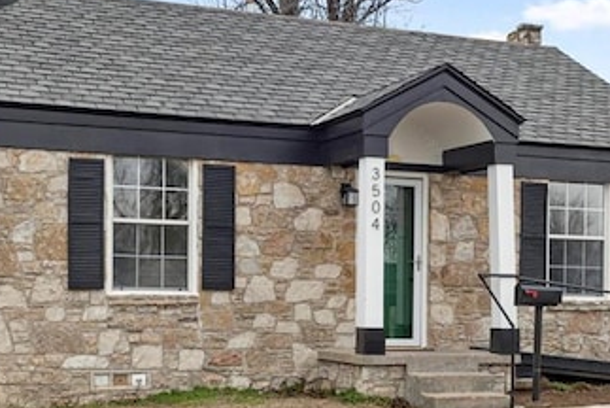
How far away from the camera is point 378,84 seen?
1405cm

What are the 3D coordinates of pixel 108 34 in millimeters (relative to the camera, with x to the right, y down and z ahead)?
(-2290, -1977, 13361)

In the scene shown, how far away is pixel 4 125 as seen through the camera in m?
11.3

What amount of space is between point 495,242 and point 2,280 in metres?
5.09

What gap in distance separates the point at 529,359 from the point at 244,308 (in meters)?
3.44

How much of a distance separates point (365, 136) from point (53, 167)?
3.15 metres

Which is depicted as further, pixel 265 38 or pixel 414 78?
pixel 265 38

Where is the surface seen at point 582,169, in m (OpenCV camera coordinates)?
(3.41, -0.43, 13.76)

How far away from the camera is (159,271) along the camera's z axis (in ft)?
39.0

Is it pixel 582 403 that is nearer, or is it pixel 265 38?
pixel 582 403

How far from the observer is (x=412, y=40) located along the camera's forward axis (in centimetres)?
1566

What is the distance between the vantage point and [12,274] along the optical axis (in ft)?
36.9

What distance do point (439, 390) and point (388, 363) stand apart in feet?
1.90

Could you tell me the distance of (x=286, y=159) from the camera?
12.4 meters

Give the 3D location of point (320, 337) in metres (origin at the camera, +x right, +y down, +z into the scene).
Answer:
(0.17, 1.45, 12.38)

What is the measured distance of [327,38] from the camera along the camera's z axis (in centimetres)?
1495

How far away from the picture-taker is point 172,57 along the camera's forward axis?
13227 millimetres

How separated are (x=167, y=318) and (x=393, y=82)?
13.9 feet

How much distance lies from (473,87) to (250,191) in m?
2.64

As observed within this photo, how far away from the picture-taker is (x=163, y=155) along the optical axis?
1192 cm
